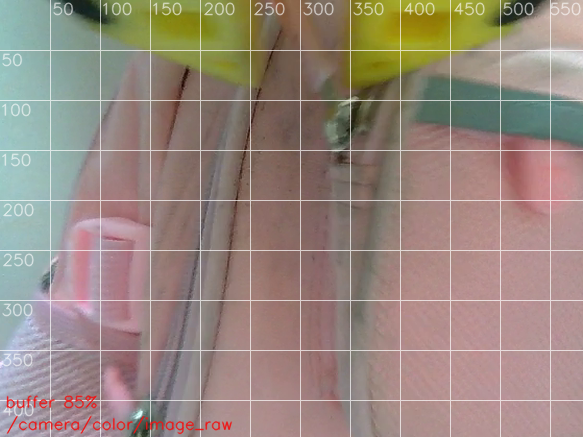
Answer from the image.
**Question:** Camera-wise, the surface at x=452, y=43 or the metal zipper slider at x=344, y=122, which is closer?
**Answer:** the surface at x=452, y=43

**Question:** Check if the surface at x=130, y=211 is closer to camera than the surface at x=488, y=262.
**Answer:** no

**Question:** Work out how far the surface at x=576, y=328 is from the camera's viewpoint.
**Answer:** ~10.2 cm

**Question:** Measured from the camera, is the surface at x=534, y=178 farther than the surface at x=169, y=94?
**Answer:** no

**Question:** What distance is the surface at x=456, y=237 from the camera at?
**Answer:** ~9.3 cm

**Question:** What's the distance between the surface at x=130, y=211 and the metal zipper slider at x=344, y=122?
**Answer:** ~8.6 cm

